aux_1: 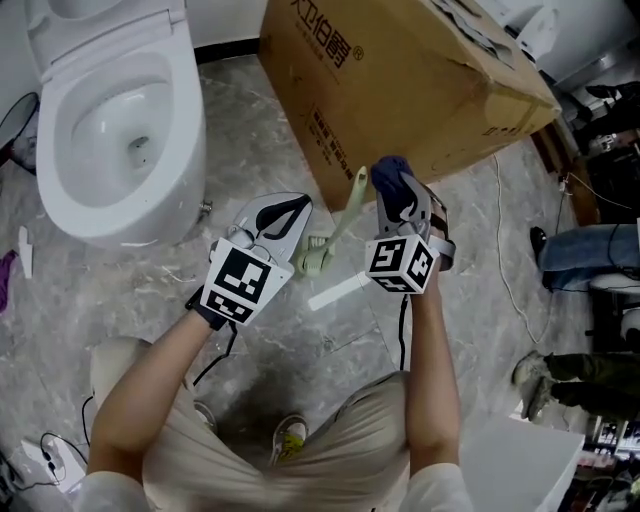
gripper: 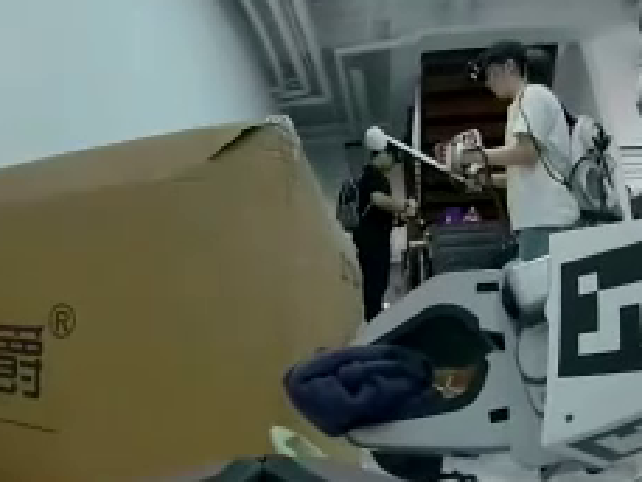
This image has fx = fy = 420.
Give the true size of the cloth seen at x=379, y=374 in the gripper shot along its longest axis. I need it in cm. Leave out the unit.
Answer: 8.4
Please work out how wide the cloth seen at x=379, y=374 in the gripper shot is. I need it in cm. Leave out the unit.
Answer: 4.4
